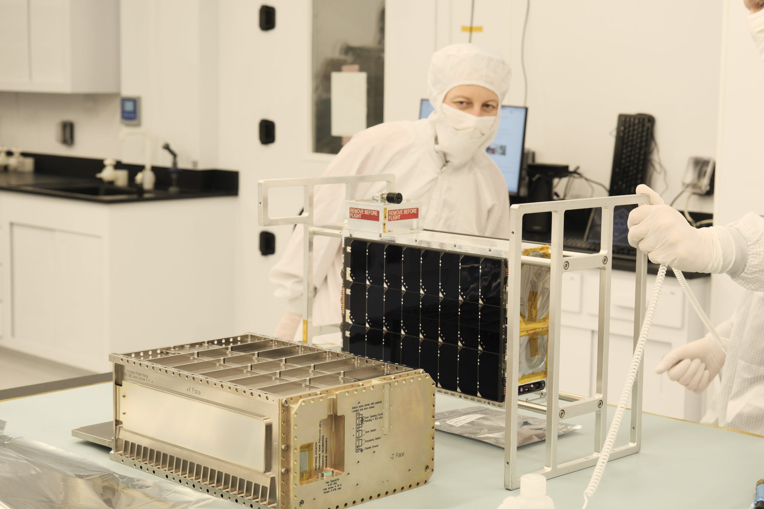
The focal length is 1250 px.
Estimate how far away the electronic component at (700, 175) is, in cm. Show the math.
Edges: (699, 156), (699, 194)
Real size ~ 13.1 cm
Size in the image = 194 - 156 = 38 px
Depth = focal length * real size / size in the image = 1250 * 13.1 / 38 = 430.9 cm
